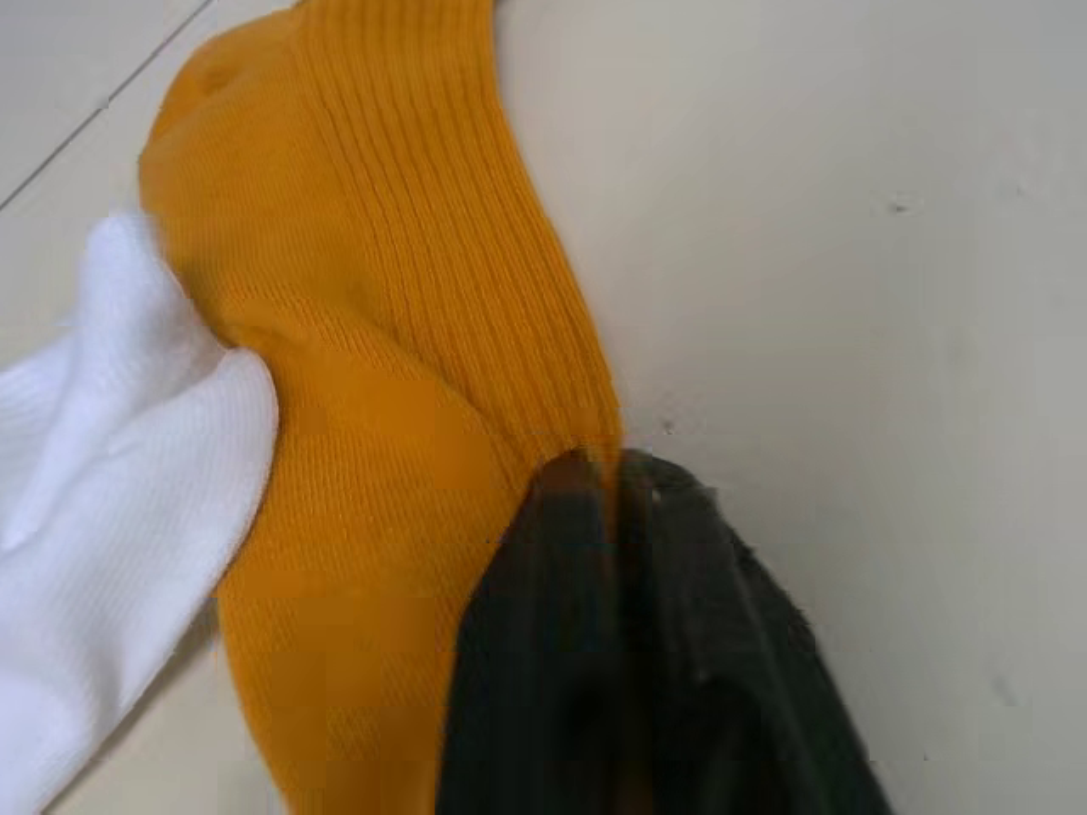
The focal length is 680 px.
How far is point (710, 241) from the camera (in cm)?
11.1
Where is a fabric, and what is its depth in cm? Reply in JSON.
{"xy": [138, 425], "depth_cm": 10.3}
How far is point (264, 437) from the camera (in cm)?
10.4
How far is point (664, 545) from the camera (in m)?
0.071
